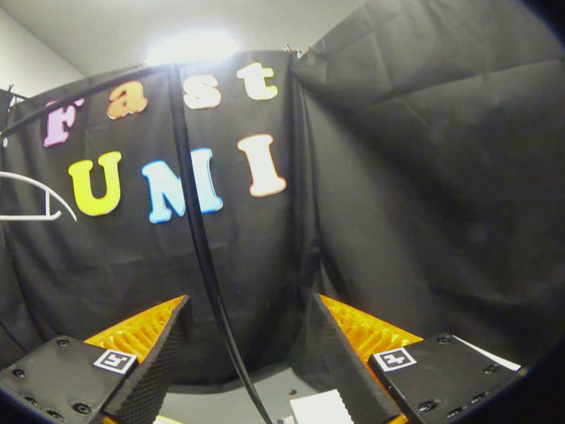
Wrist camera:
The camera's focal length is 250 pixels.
Which of the point at (134, 62) and the point at (297, 162) is at the front, depth-wise?
The point at (297, 162).
How far into the scene is the point at (320, 62), counting from the camera?
100.1 cm.
Give the depth of the point at (257, 251) relative to the camera.
105.2 cm.
